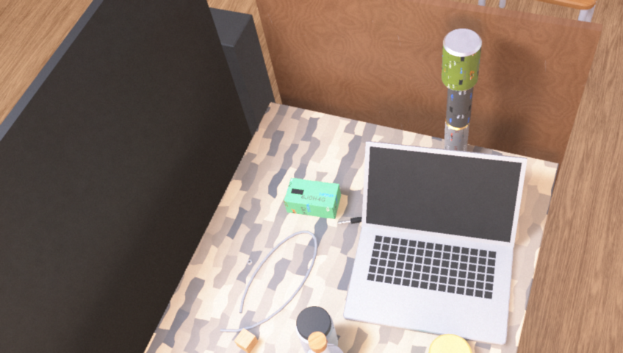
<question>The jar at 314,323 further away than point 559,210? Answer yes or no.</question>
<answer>no</answer>
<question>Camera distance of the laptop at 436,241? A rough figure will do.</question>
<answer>roughly 5 feet</answer>
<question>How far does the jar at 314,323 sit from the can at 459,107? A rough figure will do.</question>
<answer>roughly 2 feet</answer>
